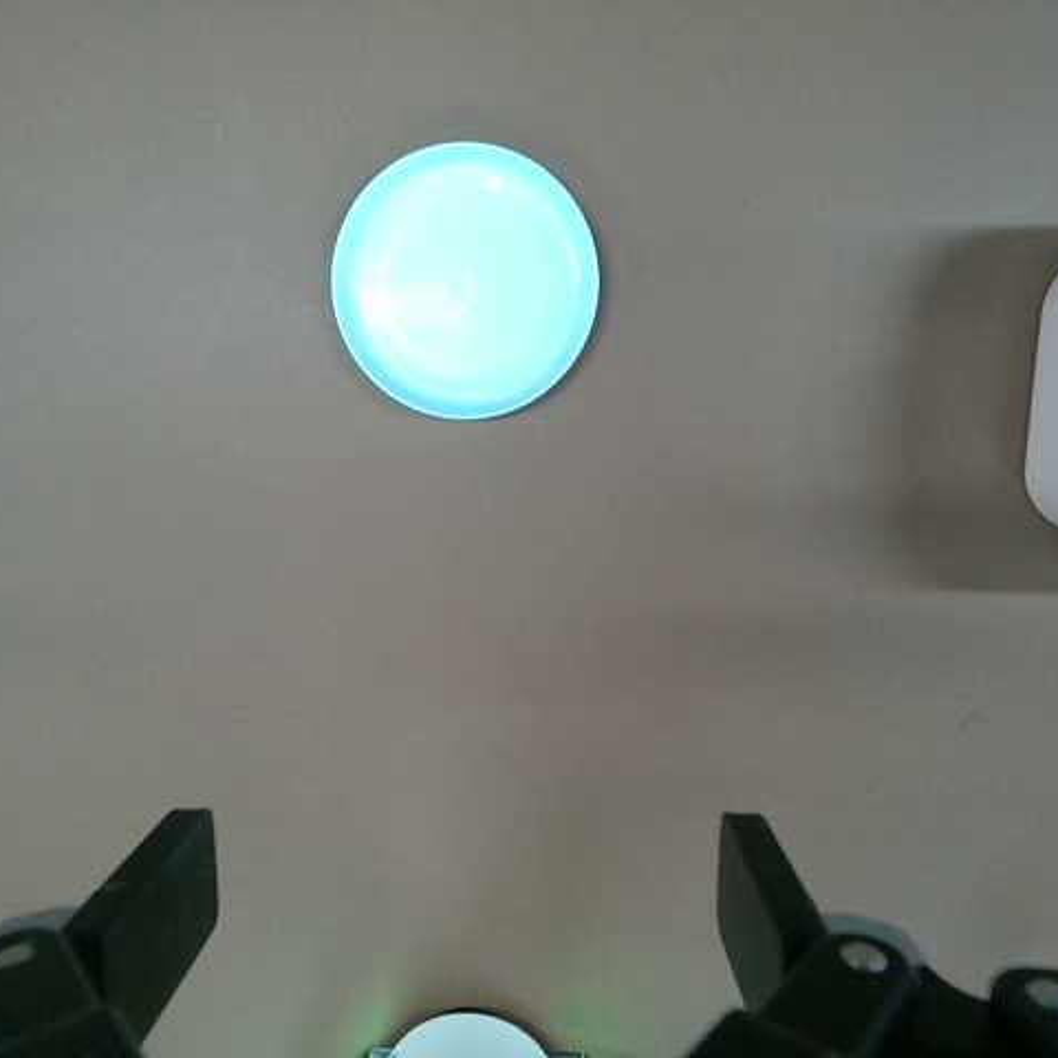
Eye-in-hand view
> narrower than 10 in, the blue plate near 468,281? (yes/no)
yes
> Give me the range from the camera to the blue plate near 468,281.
59.9 cm, roughly.
